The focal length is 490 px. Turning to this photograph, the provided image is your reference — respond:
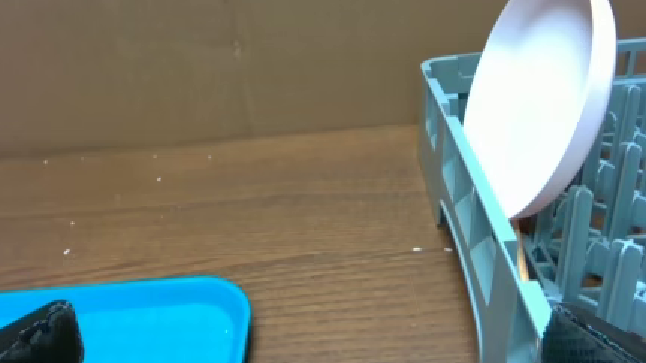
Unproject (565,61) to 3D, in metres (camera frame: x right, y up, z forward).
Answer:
(0.171, 0.084, 0.339)

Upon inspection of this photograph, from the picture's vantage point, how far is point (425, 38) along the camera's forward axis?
1.894 feet

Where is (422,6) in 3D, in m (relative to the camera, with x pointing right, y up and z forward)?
(0.116, 0.205, 0.557)

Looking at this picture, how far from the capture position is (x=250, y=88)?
2.030 feet

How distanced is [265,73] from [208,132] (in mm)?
117

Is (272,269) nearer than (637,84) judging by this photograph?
Yes

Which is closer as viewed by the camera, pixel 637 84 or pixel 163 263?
pixel 163 263

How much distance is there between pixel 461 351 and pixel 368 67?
0.379 meters

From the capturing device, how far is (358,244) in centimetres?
42.2

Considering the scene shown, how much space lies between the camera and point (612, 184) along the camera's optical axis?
1.326ft

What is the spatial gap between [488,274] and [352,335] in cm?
10.8

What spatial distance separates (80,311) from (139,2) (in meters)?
0.370

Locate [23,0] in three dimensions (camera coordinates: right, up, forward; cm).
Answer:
(-37.0, 22.3, 57.0)

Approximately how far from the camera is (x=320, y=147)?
0.598m

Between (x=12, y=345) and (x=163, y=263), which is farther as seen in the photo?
(x=163, y=263)

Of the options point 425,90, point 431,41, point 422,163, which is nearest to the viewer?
point 425,90

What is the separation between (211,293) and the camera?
0.369 m

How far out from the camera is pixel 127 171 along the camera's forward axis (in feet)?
1.986

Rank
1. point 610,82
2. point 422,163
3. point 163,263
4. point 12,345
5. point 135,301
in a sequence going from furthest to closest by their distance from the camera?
1. point 422,163
2. point 163,263
3. point 135,301
4. point 610,82
5. point 12,345

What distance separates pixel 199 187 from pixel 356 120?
0.730ft

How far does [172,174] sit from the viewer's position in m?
0.582

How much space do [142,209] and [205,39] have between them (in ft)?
0.734

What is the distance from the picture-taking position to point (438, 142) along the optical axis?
414 millimetres
